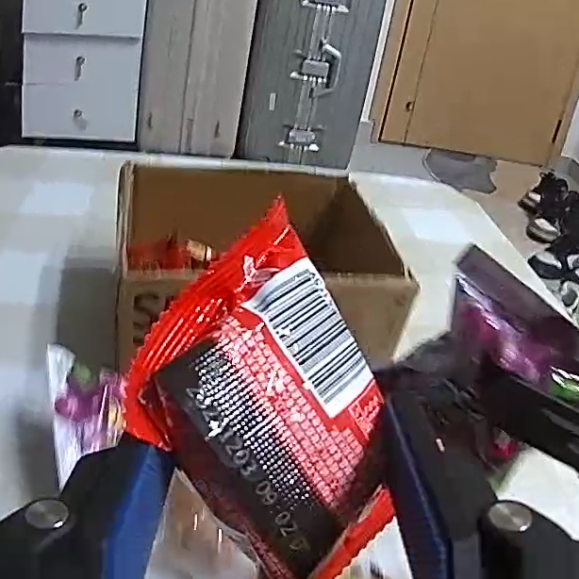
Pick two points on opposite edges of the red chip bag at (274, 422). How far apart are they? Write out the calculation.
Real span ≈ 4.4 cm
Opposite edges: (186, 476), (367, 366)
Span in the image = √((367 - 186)² + (476 - 366)²) = 212 px
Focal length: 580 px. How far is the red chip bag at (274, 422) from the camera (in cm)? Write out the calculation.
Distance = focal length · real span / span in the image = 580 · 4.4 / 212 = 12.0 cm
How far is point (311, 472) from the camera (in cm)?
11.3
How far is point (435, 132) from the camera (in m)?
2.63
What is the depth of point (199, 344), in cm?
11.4
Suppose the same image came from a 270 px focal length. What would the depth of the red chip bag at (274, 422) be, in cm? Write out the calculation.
Distance = focal length · real span / span in the image = 270 · 4.4 / 212 = 5.6 cm
